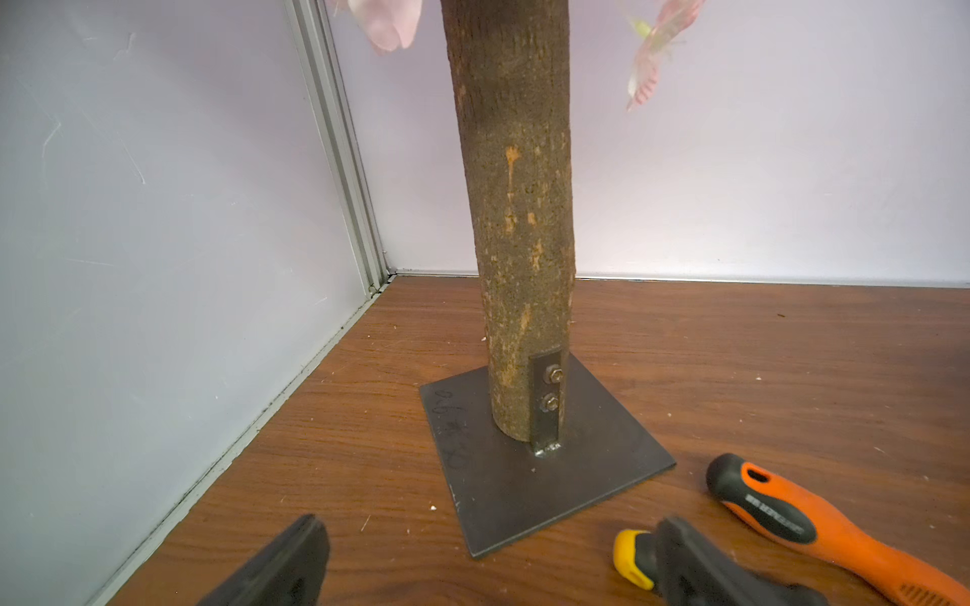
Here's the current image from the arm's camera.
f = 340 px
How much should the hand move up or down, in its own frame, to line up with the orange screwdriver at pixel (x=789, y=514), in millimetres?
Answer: Down: 69 mm.
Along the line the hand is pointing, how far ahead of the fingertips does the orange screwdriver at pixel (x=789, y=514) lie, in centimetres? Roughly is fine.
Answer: Around 5 cm.
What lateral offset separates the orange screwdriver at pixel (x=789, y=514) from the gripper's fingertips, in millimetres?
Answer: Right: 155 mm.
